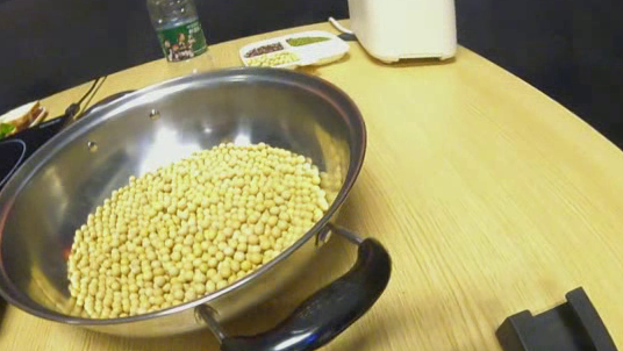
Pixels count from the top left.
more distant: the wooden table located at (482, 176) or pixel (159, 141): pixel (159, 141)
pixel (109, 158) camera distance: 30.3 centimeters
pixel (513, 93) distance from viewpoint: 38.7 centimeters
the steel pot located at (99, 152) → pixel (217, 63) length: 39.4 centimeters
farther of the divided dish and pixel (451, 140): the divided dish
